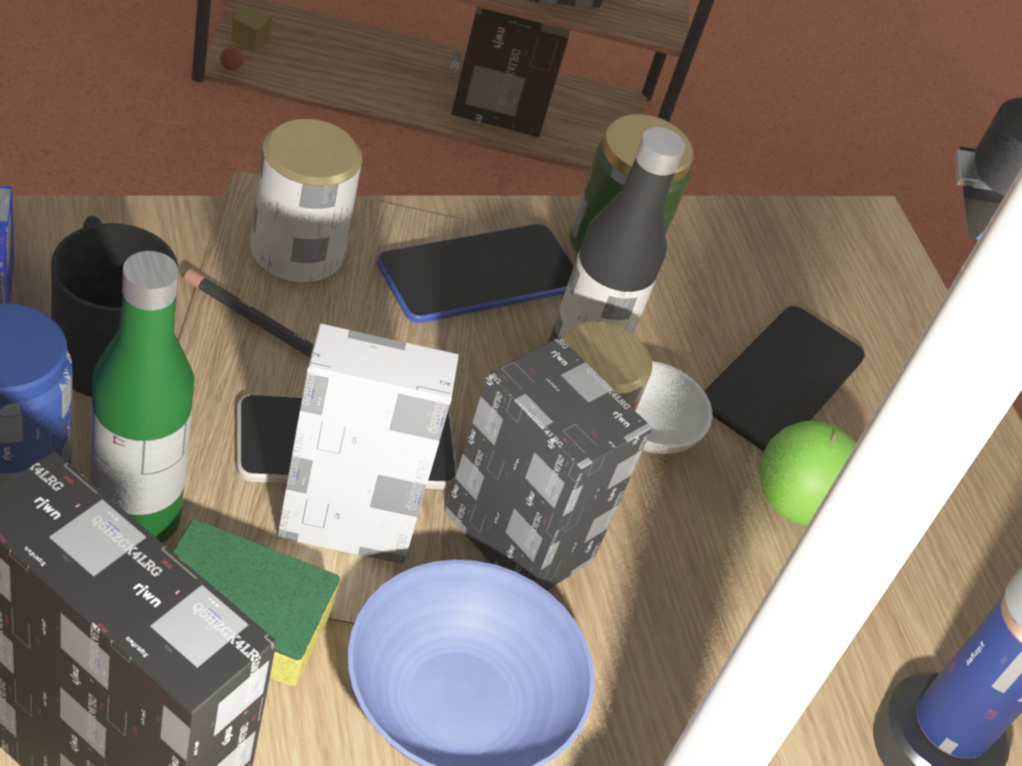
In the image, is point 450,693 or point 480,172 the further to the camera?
point 480,172

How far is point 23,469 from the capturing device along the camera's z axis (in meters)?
0.939

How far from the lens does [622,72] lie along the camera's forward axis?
2864 mm

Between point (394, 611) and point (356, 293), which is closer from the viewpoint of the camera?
point (394, 611)

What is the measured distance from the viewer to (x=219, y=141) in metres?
2.495

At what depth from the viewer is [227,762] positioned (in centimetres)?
79.3

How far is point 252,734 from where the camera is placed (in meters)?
0.799

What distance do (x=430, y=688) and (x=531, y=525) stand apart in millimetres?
123

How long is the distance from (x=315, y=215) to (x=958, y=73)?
228.6 centimetres

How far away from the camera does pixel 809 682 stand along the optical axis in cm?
69.8

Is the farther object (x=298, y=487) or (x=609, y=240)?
(x=609, y=240)

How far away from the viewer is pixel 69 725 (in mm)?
813

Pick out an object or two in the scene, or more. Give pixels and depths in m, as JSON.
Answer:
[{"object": "phone", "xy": [783, 376], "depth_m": 1.244}, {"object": "can", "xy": [305, 200], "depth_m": 1.135}]

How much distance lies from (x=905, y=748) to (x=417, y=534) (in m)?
0.355

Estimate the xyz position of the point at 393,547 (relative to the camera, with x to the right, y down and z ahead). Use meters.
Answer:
(-0.079, 0.111, 1.036)

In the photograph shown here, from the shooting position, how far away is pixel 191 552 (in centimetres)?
97.4

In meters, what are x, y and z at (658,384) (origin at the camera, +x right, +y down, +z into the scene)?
(0.116, 0.001, 1.202)

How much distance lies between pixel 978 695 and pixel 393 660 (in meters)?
0.367
